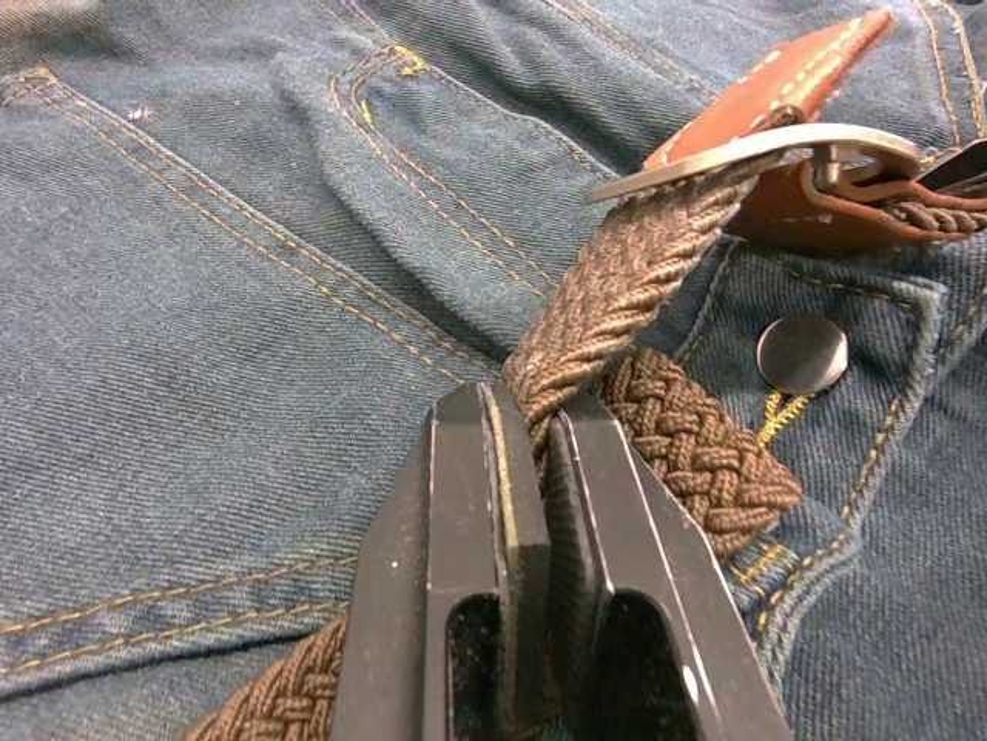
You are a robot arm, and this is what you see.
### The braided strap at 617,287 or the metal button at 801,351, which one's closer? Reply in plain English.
Checking the metal button at 801,351 against the braided strap at 617,287, the one with less depth is the braided strap.

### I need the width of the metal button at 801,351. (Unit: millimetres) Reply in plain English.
Width-wise, the metal button at 801,351 comes in at 16 millimetres.

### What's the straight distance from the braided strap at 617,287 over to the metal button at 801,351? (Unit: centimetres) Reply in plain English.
A straight line from the braided strap at 617,287 to the metal button at 801,351 would be 4.7 centimetres long.

